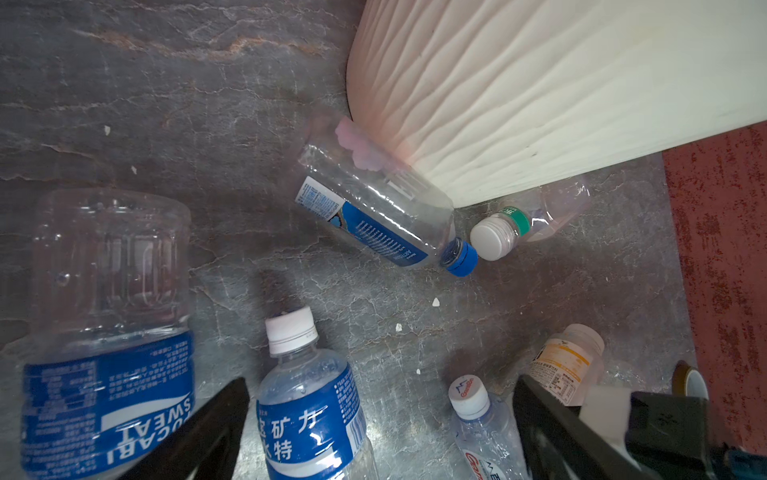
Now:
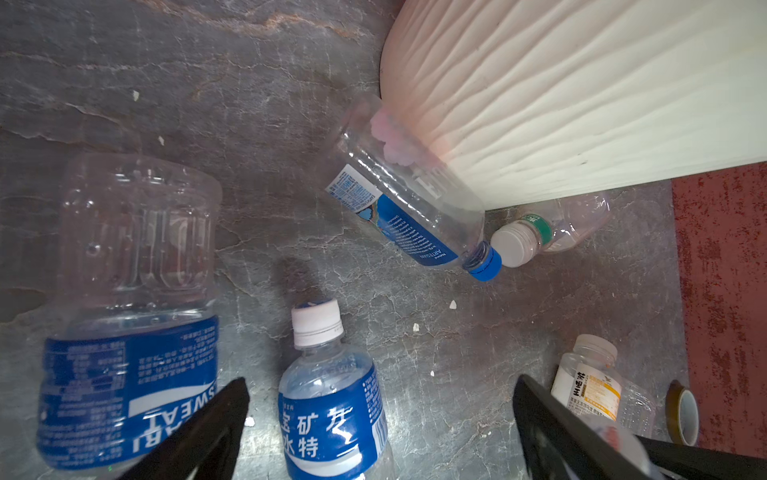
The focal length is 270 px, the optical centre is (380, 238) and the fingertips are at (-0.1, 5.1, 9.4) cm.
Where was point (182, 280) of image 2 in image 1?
[149, 300]
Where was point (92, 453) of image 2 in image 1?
[68, 467]
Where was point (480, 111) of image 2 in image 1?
[433, 113]
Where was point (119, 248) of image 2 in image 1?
[86, 275]
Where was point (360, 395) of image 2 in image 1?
[331, 397]
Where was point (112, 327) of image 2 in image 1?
[85, 348]
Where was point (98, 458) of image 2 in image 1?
[74, 471]
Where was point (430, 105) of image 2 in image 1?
[389, 110]
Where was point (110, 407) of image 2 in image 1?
[83, 423]
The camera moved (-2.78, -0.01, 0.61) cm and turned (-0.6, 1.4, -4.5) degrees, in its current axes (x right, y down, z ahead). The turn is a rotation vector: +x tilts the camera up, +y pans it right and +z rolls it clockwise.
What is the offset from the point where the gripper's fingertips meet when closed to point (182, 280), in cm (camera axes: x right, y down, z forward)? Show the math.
In image 1: (149, 300)
Lens distortion: small
Without the rotation = (149, 300) rotated by (0.6, -1.4, 4.5) degrees = (134, 279)
Shift in x = 134 - 182 = -48 px
Pixels from centre = 134 - 380 = -246 px
Depth = (focal length * move right - pixels from centre * move ahead) / shift = (270 * (-2.78) - (-246) * 0.61) / (-48) = (-750.6 - (-150.06)) / (-48) = -600.54 / (-48) = 12.5 cm
Right of the camera = (x - centre x) * depth / focal length = (182 - 380) * 12.5 / 270 = -9.2 cm
Down from the camera = (y - centre y) * depth / focal length = (280 - 238) * 12.5 / 270 = 1.9 cm
From the fingertips = (right, down, depth) - fingertips = (-9.2, 1.9, 12.5) - (-0.1, 5.1, 9.4) = (-9.1, -3.2, 3.1) cm
Between the fingers? no
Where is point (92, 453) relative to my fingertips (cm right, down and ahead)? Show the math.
In image 1: (68, 467)
Lens distortion: small
Without the rotation = (68, 467) rotated by (0.6, -1.4, 4.5) degrees = (37, 443)
Shift in x = 37 - 92 = -55 px
Pixels from centre = 37 - 380 = -343 px
Depth = (focal length * move right - pixels from centre * move ahead) / shift = (270 * (-2.78) - (-343) * 0.61) / (-55) = (-750.6 - (-209.23)) / (-55) = -541.37 / (-55) = 9.8 cm
Right of the camera: about -10.5 cm
Down from the camera: about 7.4 cm
From the fingertips = (right, down, depth) - fingertips = (-10.5, 7.4, 9.8) - (-0.1, 5.1, 9.4) = (-10.4, 2.3, 0.4) cm
Between the fingers? no
